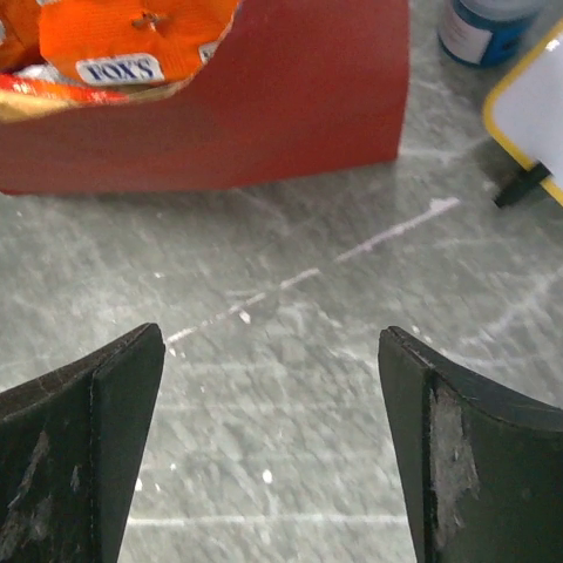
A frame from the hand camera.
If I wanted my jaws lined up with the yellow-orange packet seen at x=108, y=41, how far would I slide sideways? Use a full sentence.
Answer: With respect to the gripper tips, the lateral displacement of the yellow-orange packet seen at x=108, y=41 is 7.6 cm to the left.
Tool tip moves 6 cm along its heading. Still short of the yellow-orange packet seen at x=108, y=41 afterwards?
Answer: Yes
